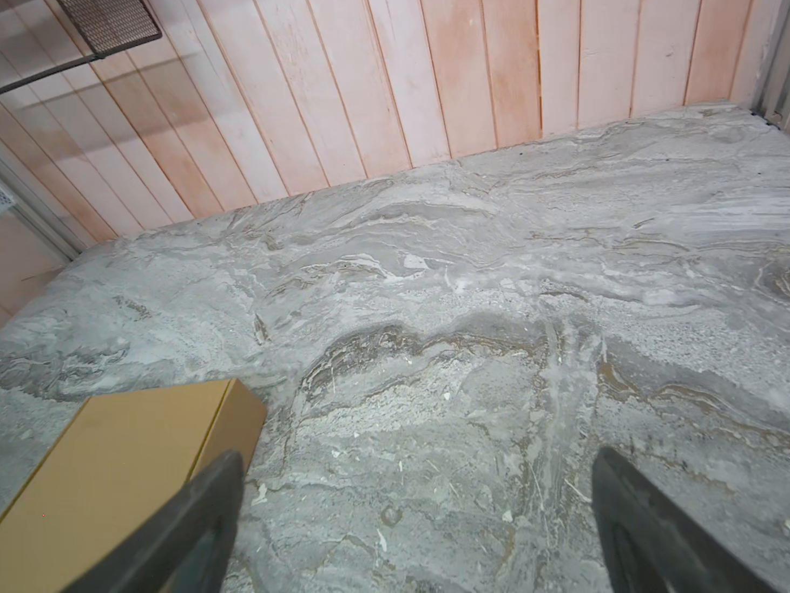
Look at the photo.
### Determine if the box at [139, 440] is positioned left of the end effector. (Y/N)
Y

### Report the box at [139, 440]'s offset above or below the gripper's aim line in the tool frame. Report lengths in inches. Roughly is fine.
Go 6in down.

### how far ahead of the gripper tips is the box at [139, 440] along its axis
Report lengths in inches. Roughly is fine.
Still 5in.

